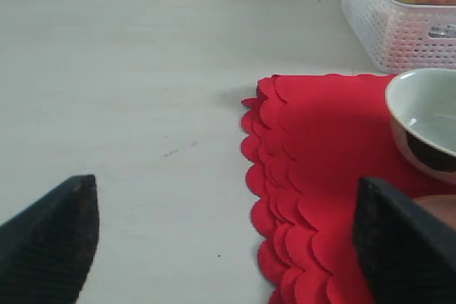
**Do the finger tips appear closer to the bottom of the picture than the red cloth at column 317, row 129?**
yes

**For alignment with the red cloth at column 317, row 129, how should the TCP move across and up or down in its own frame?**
right: 8.0cm, down: 9.0cm

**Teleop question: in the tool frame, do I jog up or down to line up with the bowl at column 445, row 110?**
down

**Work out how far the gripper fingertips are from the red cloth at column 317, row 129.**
26.8cm

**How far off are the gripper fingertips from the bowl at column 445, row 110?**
31.5cm

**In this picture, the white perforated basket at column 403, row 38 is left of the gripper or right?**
right

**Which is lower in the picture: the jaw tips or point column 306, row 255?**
point column 306, row 255

